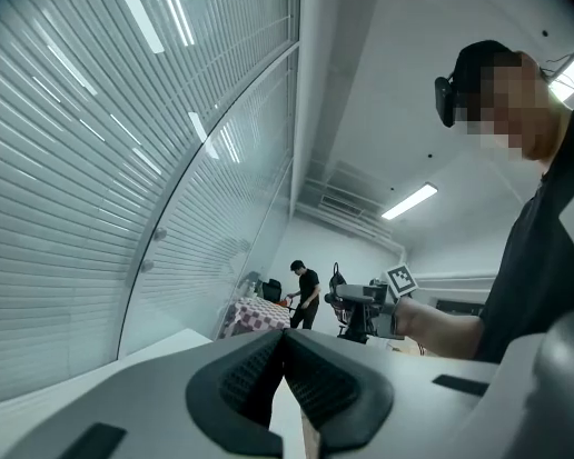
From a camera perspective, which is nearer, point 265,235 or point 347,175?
point 265,235

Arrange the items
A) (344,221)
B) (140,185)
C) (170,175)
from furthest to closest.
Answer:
1. (344,221)
2. (170,175)
3. (140,185)

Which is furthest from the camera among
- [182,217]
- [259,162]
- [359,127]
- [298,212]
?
[298,212]

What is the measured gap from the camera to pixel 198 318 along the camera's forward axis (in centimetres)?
85.5

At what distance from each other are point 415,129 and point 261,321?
3144 mm

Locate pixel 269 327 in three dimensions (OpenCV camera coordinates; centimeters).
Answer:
(-18.5, 104.6, 160.6)

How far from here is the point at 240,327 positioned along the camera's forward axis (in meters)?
1.63

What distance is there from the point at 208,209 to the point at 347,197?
3990mm

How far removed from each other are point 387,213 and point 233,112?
3.31 meters

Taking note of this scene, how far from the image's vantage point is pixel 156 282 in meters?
0.45

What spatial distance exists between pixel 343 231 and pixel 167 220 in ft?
14.58

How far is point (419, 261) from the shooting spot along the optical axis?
3.54 metres

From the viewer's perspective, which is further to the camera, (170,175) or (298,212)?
(298,212)

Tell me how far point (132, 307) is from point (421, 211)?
4550mm

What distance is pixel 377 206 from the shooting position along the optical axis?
152.69 inches

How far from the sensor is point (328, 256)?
4.26 meters

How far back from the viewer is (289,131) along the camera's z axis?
1410mm

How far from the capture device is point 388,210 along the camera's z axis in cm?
291.0

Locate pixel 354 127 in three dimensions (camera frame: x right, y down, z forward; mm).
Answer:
(1021, -1589, 2319)

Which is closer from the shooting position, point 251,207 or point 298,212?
point 251,207

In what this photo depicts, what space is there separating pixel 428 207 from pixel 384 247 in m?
1.76

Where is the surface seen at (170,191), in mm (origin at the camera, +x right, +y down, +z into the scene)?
(-329, -115, 422)

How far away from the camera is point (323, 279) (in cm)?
408.8
